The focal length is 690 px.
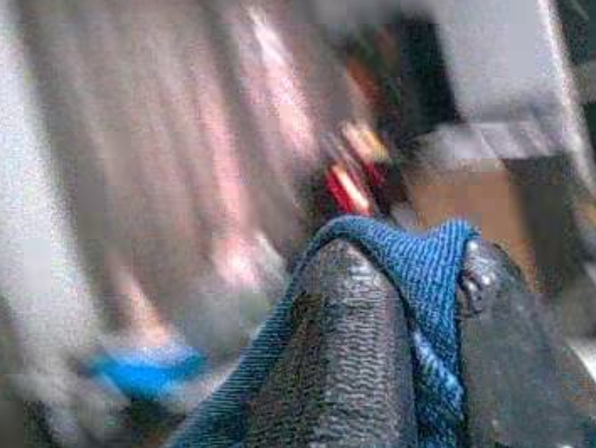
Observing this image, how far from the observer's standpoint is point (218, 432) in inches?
3.83

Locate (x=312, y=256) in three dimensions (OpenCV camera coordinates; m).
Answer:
(0.002, 0.005, 0.111)

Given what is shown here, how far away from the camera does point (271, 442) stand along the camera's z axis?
64mm

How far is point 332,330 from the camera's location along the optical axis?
7.0 cm

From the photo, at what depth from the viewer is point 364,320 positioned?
70mm

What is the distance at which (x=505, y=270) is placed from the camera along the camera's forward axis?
8.0cm

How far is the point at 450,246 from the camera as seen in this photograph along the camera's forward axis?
0.272ft

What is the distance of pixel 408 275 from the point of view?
0.244 feet

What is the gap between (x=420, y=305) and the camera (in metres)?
0.073

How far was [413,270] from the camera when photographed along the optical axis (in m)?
0.075

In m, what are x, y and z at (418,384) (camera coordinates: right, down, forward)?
(0.012, 0.017, 0.070)
